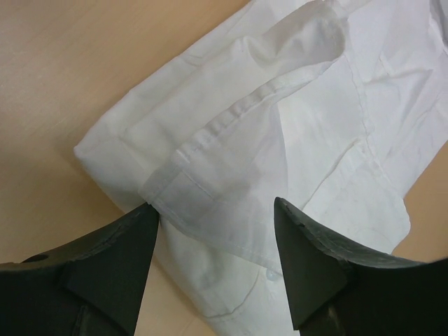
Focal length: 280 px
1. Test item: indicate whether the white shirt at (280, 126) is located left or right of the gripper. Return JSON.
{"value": "right"}
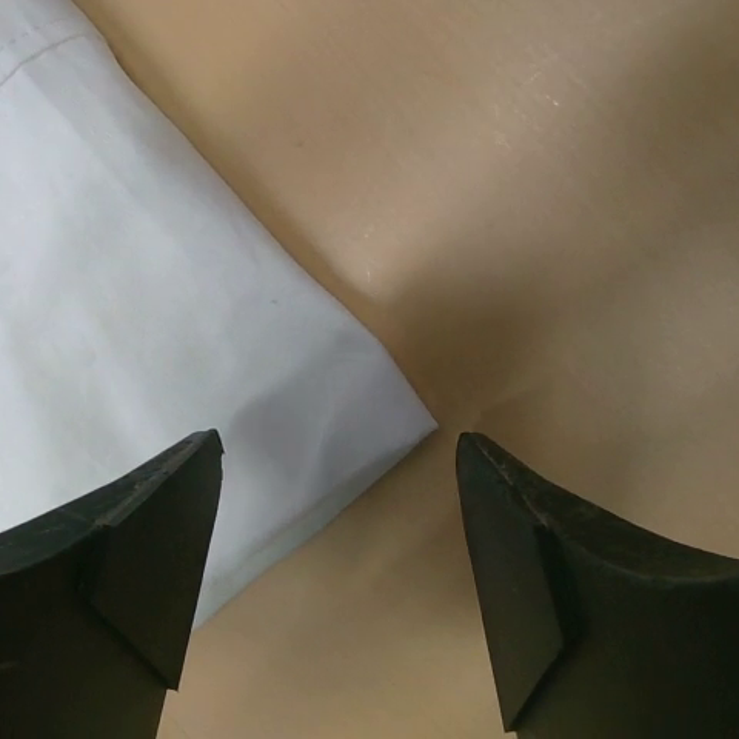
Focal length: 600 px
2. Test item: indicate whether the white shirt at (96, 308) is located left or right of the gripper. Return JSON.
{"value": "left"}
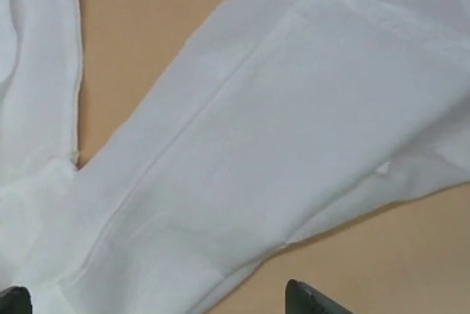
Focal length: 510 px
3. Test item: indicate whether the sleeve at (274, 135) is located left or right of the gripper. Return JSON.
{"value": "right"}
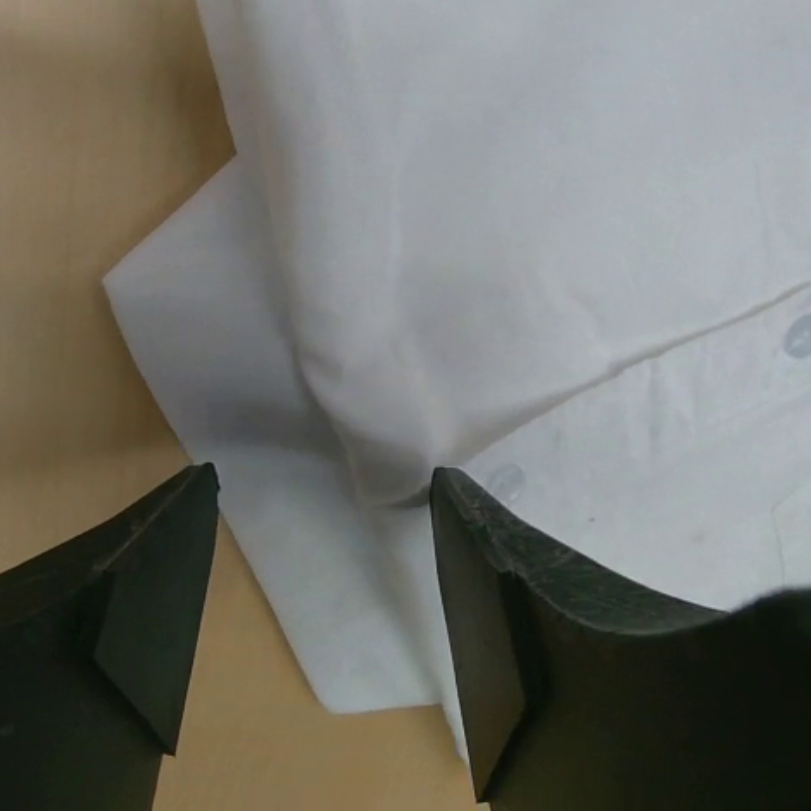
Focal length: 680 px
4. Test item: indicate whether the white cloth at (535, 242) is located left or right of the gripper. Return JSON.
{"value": "right"}
